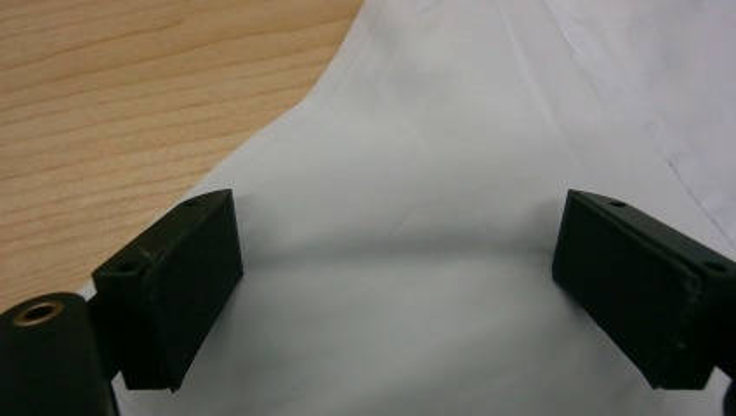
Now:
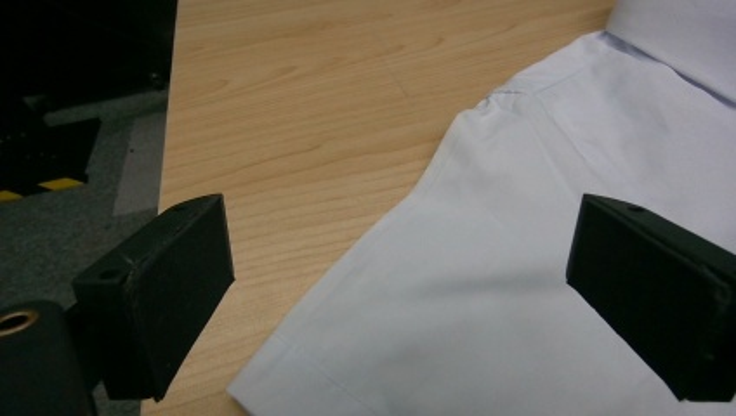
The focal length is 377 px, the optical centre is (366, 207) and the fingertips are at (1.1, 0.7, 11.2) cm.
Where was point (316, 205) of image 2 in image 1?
[163, 115]
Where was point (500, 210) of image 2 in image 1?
[435, 127]
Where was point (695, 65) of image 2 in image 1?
out of view
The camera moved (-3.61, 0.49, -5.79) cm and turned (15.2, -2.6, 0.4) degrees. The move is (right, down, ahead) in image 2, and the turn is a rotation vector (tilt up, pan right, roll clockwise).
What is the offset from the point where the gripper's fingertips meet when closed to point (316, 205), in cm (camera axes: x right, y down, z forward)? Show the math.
Same point in image 1: (163, 115)
Lens distortion: small
Without the rotation = (163, 115) rotated by (-15.2, 2.6, -0.4) degrees = (189, 219)
Disparity in x = 189 − 316 = -127 px
Pixels from centre = 189 − 366 = -177 px
Depth = (focal length × move right − pixels from centre × move ahead) / disparity = (377 × (-3.61) − (-177) × (-5.79)) / (-127) = (-1360.97 − 1024.83) / (-127) = -2385.8 / (-127) = 18.8 cm
Right of the camera = (x − centre x) × depth / focal length = (316 − 366) × 18.8 / 377 = -2.5 cm
Down from the camera = (y − centre y) × depth / focal length = (205 − 207) × 18.8 / 377 = -0.1 cm
From the fingertips = (right, down, depth) − fingertips = (-2.5, -0.1, 18.8) − (1.1, 0.7, 11.2) = (-3.6, -0.8, 7.6) cm
Between the fingers? no
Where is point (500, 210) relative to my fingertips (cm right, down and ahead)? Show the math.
Same point in image 1: (435, 127)
Lens distortion: small
Without the rotation = (435, 127) rotated by (-15.2, 2.6, -0.4) degrees = (451, 227)
Disparity in x = 451 − 500 = -49 px
Pixels from centre = 451 − 366 = 85 px
Depth = (focal length × move right − pixels from centre × move ahead) / disparity = (377 × (-3.61) − 85 × (-5.79)) / (-49) = (-1360.97 − (-492.15)) / (-49) = -868.82 / (-49) = 17.7 cm
Right of the camera = (x − centre x) × depth / focal length = (500 − 366) × 17.7 / 377 = 6.3 cm
Down from the camera = (y − centre y) × depth / focal length = (210 − 207) × 17.7 / 377 = 0.1 cm
From the fingertips = (right, down, depth) − fingertips = (6.3, 0.1, 17.7) − (1.1, 0.7, 11.2) = (5.2, -0.6, 6.5) cm
Between the fingers? no
